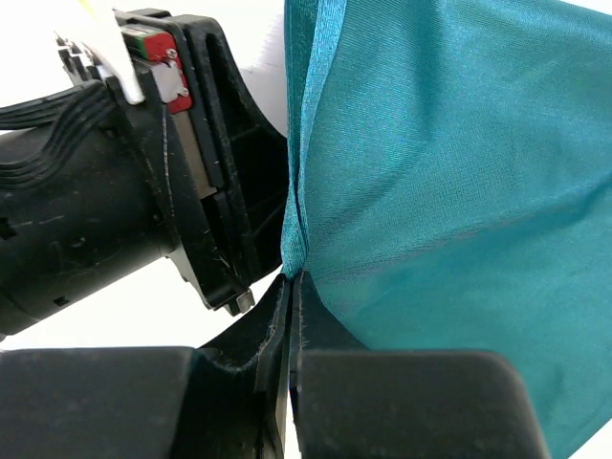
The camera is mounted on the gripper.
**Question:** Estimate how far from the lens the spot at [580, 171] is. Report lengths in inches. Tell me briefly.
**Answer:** About 8 inches.

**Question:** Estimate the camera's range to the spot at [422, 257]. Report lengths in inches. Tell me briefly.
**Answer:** Roughly 9 inches from the viewpoint.

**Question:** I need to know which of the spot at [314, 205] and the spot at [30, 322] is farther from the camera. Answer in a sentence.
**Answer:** I think the spot at [314, 205].

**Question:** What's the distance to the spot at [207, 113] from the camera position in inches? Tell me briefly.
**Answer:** Roughly 4 inches.

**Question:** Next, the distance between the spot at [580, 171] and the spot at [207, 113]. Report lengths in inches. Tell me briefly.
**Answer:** Estimated: 8 inches.

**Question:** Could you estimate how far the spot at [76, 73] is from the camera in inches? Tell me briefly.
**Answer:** Approximately 5 inches.

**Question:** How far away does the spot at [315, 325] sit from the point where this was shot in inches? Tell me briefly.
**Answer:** 4 inches, roughly.

